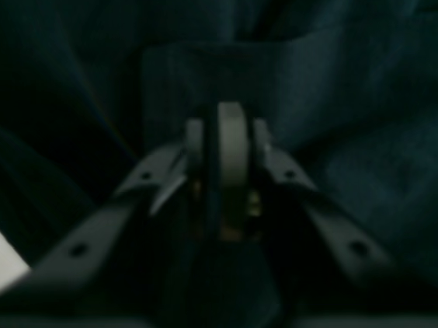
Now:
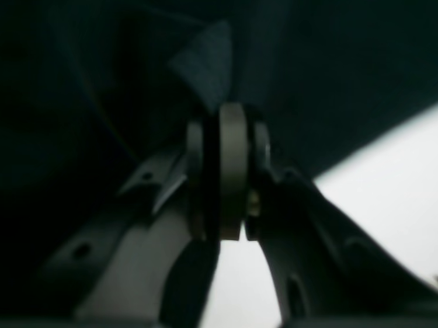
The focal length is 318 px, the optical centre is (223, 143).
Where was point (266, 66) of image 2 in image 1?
out of view
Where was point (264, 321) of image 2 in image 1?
out of view
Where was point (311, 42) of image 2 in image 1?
out of view
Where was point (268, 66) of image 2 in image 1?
out of view
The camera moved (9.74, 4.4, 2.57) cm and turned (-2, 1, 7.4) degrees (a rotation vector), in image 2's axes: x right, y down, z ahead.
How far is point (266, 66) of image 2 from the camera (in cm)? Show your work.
In image 1: out of view, so can't triangulate
Estimated depth ≈ 13.8 cm
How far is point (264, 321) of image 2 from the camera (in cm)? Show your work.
In image 1: out of view, so can't triangulate
Estimated depth ≈ 16.7 cm
